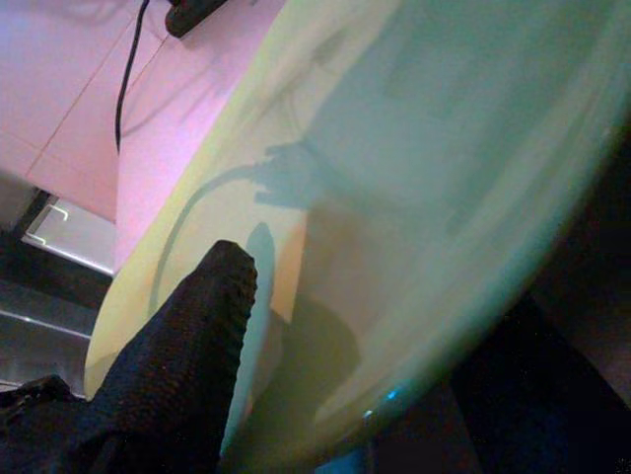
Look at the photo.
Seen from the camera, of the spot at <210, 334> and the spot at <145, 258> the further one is the spot at <145, 258>.
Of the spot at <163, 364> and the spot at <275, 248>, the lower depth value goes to the spot at <163, 364>.
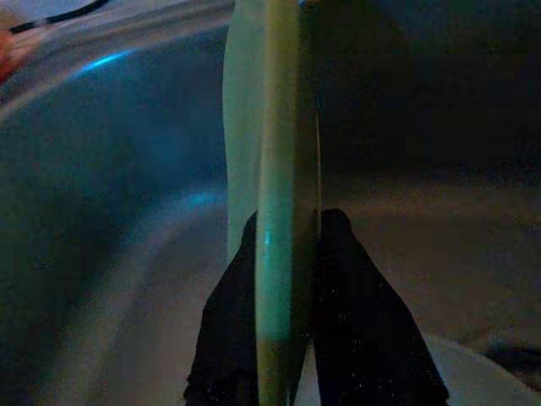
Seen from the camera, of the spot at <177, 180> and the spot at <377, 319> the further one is the spot at <177, 180>.
